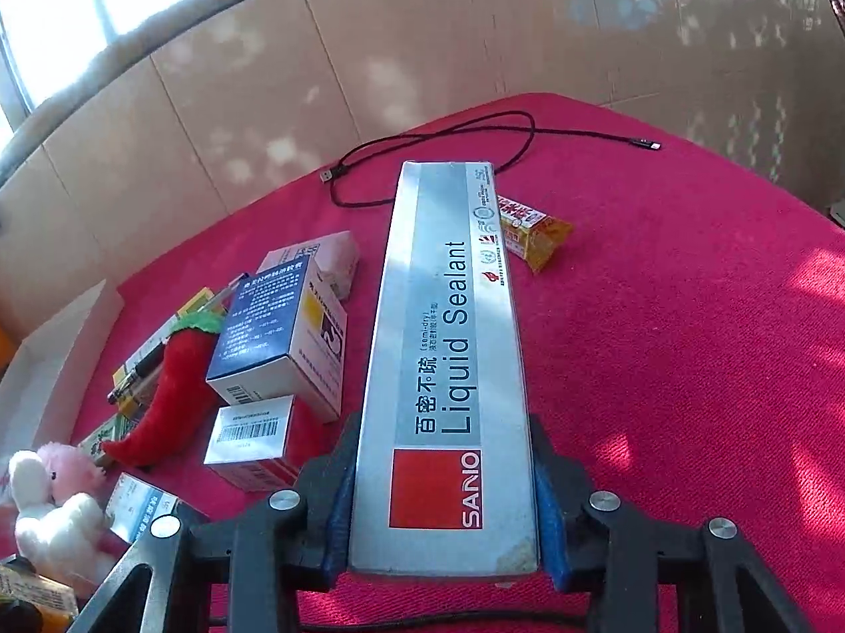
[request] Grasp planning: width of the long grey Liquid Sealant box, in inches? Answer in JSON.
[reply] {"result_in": 1.6}
